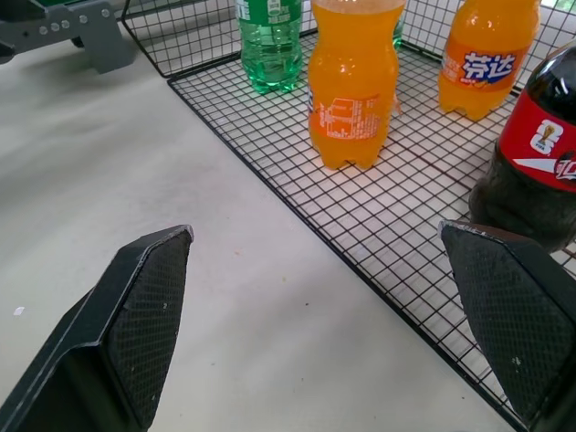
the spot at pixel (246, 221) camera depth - 27 centimeters
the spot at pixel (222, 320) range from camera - 22 centimeters
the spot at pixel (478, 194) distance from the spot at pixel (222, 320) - 18 centimeters
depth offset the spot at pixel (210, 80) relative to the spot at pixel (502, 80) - 11 centimeters
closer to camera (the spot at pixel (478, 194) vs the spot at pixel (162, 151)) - The spot at pixel (478, 194)
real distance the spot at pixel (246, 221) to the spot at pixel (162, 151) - 13 centimeters
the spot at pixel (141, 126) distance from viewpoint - 36 centimeters
